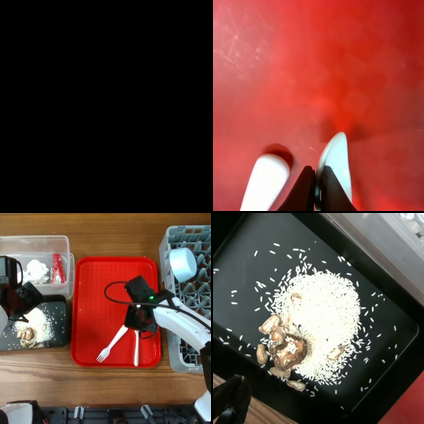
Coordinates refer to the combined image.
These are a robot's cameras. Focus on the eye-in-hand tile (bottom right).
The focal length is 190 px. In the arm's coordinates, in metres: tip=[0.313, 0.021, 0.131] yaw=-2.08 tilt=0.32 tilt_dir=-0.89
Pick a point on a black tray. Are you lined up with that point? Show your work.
Black tray: pixel (217, 266)
Going straight down, the gripper lands at: (326, 329)
Gap right in the image: about -0.119 m
Gap up in the image: about 0.071 m
Image right, in the arm's axes = (cos(yaw), sin(yaw)) = (cos(-2.08), sin(-2.08)) = (-0.487, -0.873)
Image up, in the arm's axes = (-sin(yaw), cos(yaw)) = (0.873, -0.487)
Move = gap right * image right + gap up * image up = -0.119 * (-0.487, -0.873) + 0.071 * (0.873, -0.487) = (0.120, 0.069) m
Goal = tip + move = (0.313, 0.021) + (0.120, 0.069) = (0.433, 0.090) m
Distance to move = sqrt(0.120^2 + 0.069^2) = 0.138 m
Lined up (within 0.02 m)? 0.138 >= 0.02, so no
